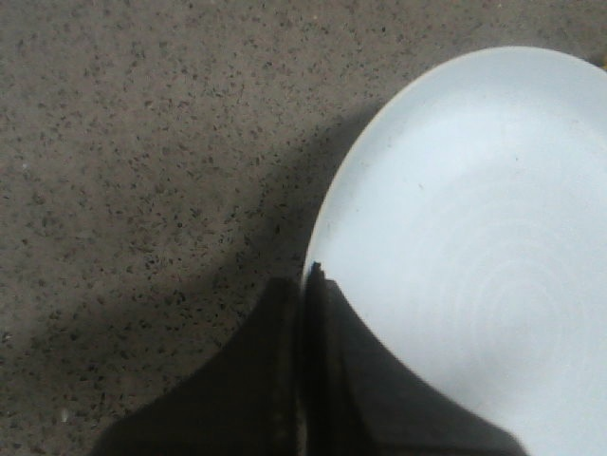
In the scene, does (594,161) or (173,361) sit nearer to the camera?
(173,361)

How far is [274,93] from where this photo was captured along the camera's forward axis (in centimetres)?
21.3

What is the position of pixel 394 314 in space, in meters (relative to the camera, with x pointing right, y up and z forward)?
(0.031, -0.037, 0.161)

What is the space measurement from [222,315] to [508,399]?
11.0 cm

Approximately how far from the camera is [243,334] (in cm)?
9.1

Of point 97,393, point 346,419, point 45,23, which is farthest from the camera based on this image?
point 45,23

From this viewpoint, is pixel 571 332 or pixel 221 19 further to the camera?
pixel 221 19

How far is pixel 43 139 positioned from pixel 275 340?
14.6 centimetres

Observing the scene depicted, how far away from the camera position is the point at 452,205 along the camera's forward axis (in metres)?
0.173

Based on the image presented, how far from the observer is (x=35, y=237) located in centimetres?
17.1

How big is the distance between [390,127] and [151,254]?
100 mm

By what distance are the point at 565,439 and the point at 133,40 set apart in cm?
24.0

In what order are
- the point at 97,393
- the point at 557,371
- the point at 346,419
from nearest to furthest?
the point at 346,419 → the point at 97,393 → the point at 557,371

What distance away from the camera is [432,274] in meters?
0.167

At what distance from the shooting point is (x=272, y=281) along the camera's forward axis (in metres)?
0.118

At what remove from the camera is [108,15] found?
20.8 cm

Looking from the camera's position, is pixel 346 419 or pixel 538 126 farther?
pixel 538 126

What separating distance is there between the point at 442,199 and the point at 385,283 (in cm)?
3.9

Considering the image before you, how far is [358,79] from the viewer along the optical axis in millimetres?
226

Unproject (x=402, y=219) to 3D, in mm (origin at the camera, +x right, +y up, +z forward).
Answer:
(35, -5, 165)

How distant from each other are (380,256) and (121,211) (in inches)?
3.95

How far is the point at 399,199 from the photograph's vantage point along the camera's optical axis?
16.5cm

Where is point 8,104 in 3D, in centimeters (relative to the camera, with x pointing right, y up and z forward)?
(-11.7, 4.0, 18.5)
